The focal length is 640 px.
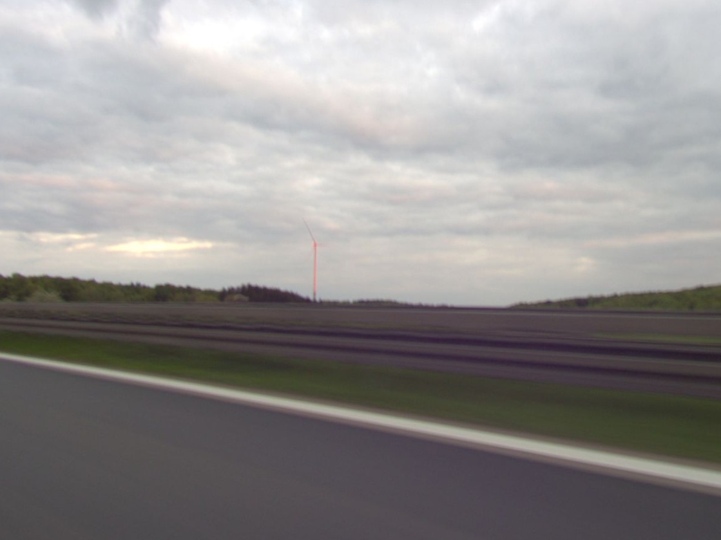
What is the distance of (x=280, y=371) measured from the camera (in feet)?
34.8

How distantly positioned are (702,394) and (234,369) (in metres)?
7.85

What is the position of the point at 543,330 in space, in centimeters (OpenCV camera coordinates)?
(200, 64, 681)

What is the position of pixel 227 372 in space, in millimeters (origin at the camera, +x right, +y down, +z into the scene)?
(-2184, 1664, 10993)

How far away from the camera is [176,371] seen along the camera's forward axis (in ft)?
38.5

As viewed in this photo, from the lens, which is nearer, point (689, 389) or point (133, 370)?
point (689, 389)

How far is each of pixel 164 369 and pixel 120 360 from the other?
223 centimetres

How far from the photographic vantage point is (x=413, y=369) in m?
7.90

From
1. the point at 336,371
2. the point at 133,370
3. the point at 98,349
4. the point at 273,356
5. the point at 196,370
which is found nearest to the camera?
the point at 273,356

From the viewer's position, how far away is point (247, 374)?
1065 cm

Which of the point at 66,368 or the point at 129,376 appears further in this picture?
the point at 66,368

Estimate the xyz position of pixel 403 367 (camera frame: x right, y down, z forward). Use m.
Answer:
(0.55, 1.18, 7.96)

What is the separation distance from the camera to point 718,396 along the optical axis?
5.26 m

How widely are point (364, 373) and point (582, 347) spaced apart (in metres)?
3.19

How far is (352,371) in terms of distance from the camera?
32.5 ft

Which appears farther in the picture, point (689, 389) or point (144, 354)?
point (144, 354)

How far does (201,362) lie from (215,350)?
59.1 inches

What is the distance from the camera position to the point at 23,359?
1591cm

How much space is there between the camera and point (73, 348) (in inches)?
645

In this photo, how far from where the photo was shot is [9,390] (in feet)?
35.2

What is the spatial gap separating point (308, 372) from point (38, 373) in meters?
5.90

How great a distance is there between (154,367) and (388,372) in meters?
5.54

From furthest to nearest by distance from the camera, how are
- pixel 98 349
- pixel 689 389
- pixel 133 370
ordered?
pixel 98 349, pixel 133 370, pixel 689 389
